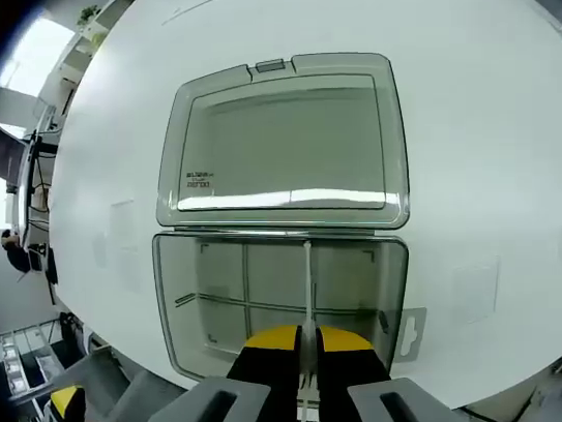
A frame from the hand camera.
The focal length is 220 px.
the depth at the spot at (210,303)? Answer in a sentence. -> Seen from the camera, the spot at (210,303) lies at a depth of 7 in.
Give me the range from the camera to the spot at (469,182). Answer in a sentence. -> The spot at (469,182) appears at a camera distance of 5 in.
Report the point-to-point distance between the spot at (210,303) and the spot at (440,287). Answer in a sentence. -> As the crow flies, the spot at (210,303) to the spot at (440,287) is 7 in.
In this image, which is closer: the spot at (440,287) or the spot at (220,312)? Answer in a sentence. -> Checking the spot at (440,287) against the spot at (220,312), the one with less depth is the spot at (440,287).
